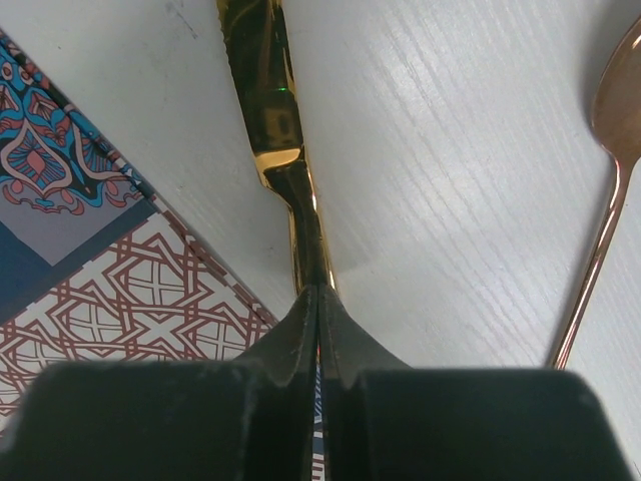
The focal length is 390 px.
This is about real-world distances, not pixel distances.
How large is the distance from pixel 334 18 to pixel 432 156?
5.3 centimetres

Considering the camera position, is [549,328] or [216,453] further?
[549,328]

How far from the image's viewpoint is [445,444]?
0.099 ft

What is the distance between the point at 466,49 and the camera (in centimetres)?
11.7

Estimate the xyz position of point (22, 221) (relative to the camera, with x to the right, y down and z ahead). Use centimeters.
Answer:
(-11.2, -0.9, 14.6)

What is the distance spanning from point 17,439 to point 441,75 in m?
0.13

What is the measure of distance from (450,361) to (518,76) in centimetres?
11.9

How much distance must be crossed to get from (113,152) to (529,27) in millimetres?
138

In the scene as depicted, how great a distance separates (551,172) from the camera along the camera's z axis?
135 mm

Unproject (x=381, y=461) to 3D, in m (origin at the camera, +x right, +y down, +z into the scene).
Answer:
(0.005, 0.017, 0.030)

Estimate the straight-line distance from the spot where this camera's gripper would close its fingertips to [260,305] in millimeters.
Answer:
27

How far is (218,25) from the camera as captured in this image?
115mm

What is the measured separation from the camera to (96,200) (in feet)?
0.46

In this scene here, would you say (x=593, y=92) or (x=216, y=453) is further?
(x=593, y=92)

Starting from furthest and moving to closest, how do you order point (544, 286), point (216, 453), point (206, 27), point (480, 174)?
point (544, 286) → point (480, 174) → point (206, 27) → point (216, 453)

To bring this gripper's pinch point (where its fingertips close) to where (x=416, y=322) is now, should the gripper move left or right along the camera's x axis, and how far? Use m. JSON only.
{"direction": "right", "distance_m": 0.042}

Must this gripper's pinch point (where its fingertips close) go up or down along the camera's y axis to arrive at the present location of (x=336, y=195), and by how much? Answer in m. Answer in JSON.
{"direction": "up", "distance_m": 0.035}

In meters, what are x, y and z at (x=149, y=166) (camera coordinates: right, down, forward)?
(-0.060, -0.028, 0.136)

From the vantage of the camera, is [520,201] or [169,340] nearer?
[520,201]

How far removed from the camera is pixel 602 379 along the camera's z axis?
0.591 feet

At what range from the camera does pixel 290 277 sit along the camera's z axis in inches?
6.17

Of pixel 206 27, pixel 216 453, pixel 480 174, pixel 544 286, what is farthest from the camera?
pixel 544 286

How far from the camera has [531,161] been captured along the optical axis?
13.3 cm

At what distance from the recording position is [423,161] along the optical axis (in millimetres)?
134

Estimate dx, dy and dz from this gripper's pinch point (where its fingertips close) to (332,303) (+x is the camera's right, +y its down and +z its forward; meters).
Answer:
(0.005, 0.000, -0.029)

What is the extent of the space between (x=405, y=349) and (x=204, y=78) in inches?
5.24
